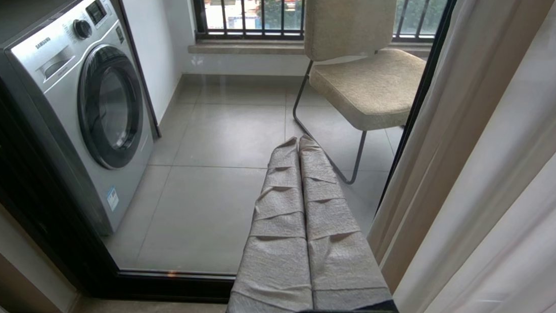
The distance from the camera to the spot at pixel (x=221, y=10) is 163 cm.
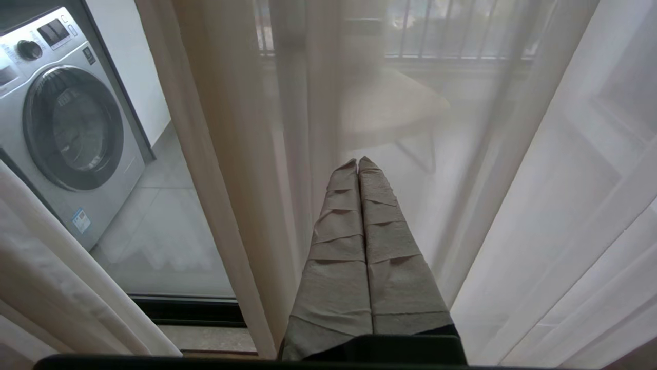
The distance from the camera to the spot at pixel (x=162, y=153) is 154 cm.
